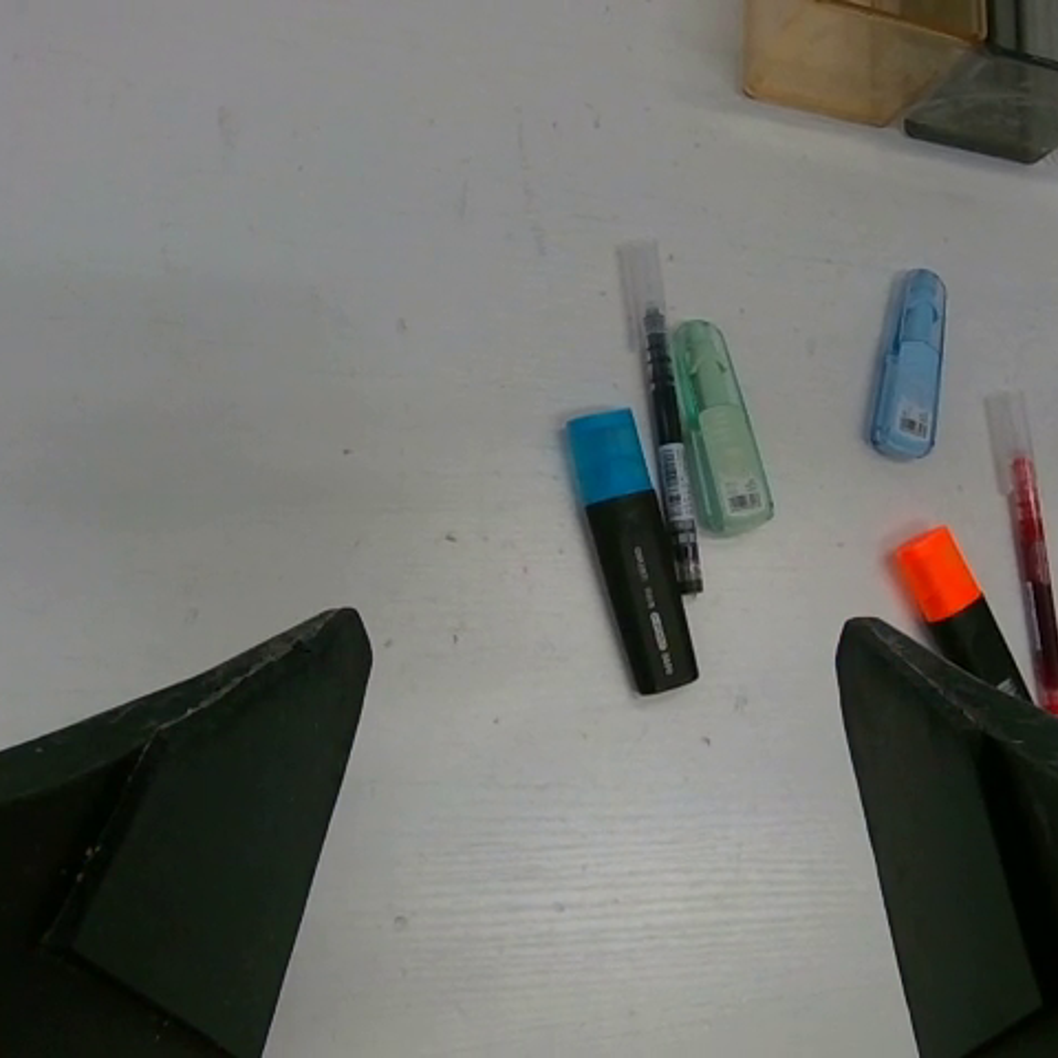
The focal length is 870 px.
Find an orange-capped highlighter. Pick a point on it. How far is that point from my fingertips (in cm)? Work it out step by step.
Where the fingertips would meet: pixel (598, 635), depth ≈ 14.9 cm
Orange-capped highlighter: pixel (942, 585), depth ≈ 34.6 cm
Forward = object depth - fingertip depth = 34.6 - 14.9 = 19.7 cm
Right of the fingertips ≈ 13.1 cm
Down from the fingertips ≈ 0.2 cm
Total distance = √(forward² + right² + down²) = √(19.7² + 13.1² + 0.2²) = 23.7 cm
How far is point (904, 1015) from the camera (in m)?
0.332
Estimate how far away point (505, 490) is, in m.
0.319
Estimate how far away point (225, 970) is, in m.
0.101
